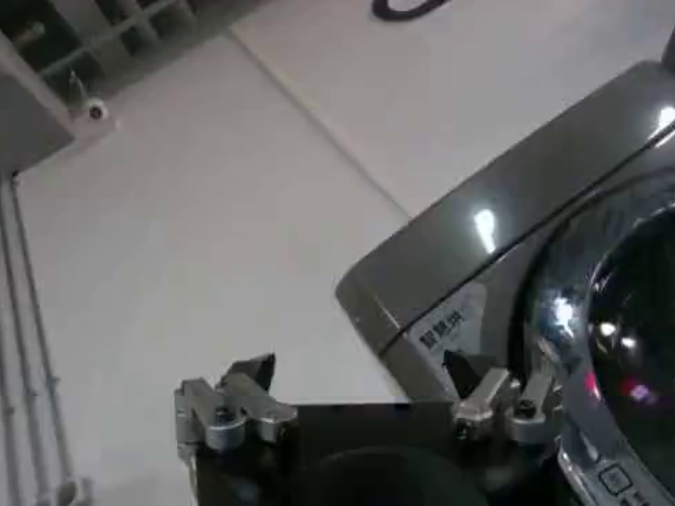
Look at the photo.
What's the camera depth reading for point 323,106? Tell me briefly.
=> Estimated at 2.11 metres.
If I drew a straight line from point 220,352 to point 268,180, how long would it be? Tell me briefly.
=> Approximately 0.76 metres.
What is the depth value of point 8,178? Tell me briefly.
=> About 2.42 metres from the camera.
